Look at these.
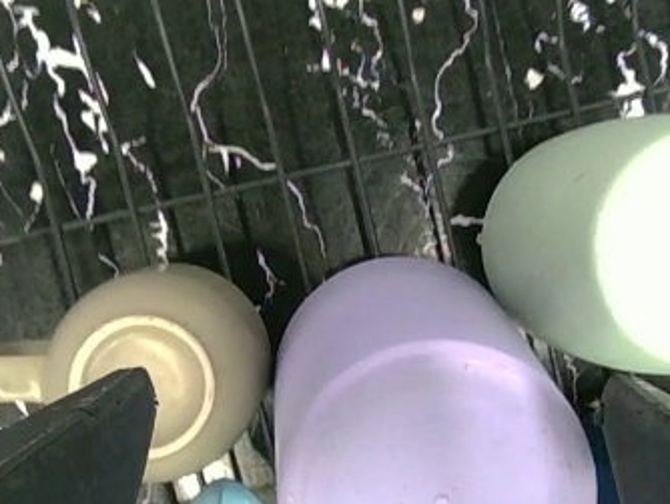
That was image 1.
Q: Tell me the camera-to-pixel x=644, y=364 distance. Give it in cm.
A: 17.2
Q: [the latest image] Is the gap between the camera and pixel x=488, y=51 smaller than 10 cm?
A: no
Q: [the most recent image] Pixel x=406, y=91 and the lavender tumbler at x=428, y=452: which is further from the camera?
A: pixel x=406, y=91
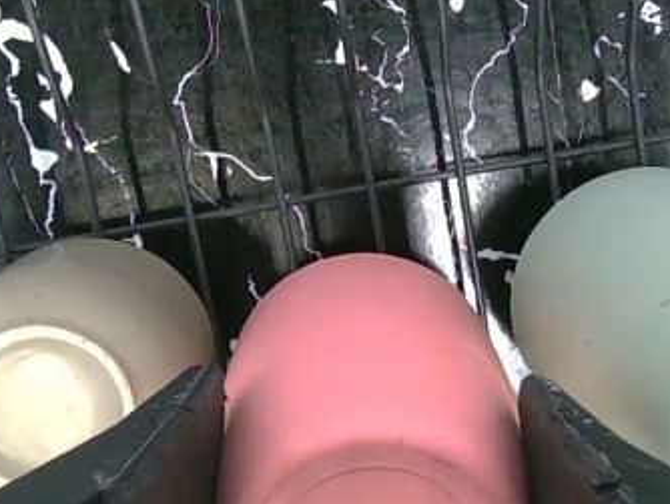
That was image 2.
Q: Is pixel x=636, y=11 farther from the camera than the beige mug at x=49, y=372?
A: yes
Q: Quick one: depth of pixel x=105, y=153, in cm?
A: 24.6
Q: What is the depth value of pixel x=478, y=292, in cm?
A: 24.8
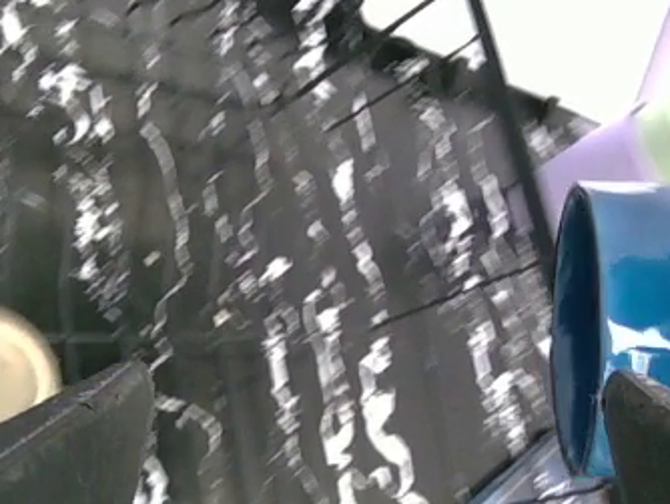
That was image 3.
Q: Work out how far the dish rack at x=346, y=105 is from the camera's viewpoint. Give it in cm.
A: 57.5
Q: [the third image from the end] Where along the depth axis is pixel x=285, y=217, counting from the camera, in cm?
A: 29.4
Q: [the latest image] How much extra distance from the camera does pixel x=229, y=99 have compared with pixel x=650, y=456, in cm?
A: 37.4
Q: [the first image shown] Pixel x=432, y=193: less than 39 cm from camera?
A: yes
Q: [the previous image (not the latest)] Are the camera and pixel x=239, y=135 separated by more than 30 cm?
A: no
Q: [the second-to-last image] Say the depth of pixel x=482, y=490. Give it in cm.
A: 12.3
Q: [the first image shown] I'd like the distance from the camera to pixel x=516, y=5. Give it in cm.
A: 29.0
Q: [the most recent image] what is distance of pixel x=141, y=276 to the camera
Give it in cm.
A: 40.8
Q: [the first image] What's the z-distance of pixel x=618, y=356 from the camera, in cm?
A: 17.6
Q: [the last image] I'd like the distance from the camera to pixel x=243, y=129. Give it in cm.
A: 49.6
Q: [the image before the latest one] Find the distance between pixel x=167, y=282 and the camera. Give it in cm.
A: 20.4
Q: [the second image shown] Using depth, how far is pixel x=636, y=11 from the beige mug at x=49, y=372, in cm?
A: 19.3
